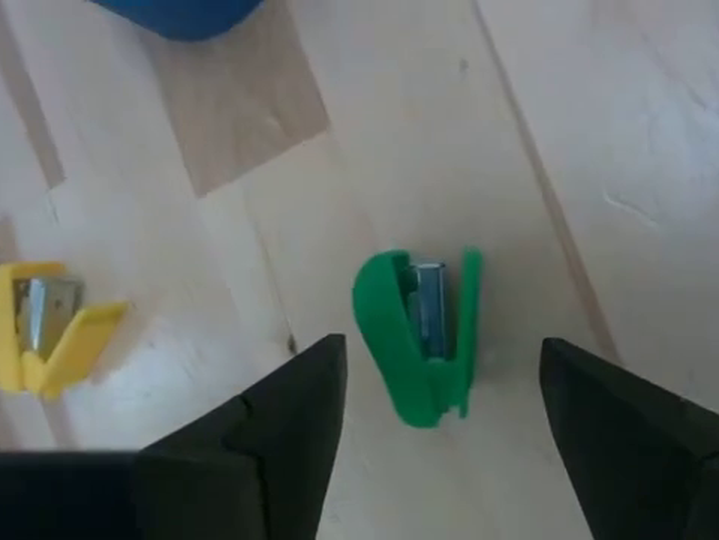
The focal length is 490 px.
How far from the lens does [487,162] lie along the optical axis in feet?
0.363

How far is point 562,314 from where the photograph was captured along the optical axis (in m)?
0.107

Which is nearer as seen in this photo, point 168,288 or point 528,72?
point 528,72

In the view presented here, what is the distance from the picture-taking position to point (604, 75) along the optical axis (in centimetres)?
10.0

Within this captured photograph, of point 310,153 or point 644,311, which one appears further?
point 310,153

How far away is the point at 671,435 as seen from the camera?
0.198 feet

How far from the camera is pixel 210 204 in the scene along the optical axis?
0.464 ft

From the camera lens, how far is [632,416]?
68mm

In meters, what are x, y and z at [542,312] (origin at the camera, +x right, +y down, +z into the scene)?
(0.042, 0.010, 0.108)

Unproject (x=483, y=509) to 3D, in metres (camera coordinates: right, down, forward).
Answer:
(0.030, 0.059, 0.117)

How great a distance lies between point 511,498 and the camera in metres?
0.114

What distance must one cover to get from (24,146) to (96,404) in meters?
0.088

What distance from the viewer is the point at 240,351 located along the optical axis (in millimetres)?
141

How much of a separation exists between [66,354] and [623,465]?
150 mm

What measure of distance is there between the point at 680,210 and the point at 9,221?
0.200 m

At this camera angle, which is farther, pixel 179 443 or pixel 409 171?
pixel 409 171

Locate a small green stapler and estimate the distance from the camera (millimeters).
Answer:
(421, 336), 105 millimeters
